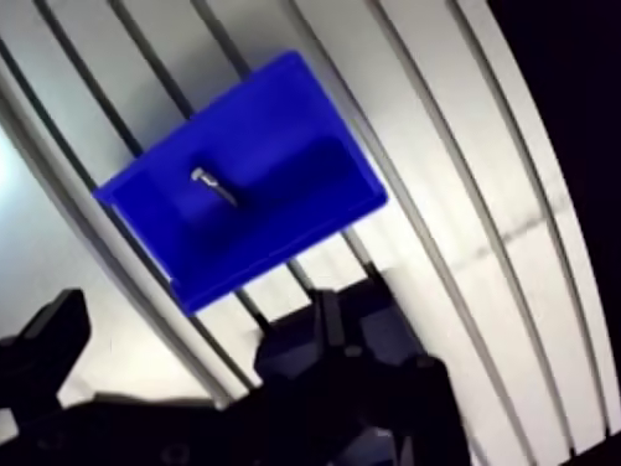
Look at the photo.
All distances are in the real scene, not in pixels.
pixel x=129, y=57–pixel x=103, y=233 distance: 14 cm.
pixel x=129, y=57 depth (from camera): 31 cm.
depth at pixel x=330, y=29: 30 cm.
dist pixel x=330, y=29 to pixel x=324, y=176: 11 cm.
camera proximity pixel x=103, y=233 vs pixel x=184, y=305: Pixel x=184, y=305.
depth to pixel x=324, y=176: 34 cm.
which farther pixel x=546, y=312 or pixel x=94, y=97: Pixel x=546, y=312.
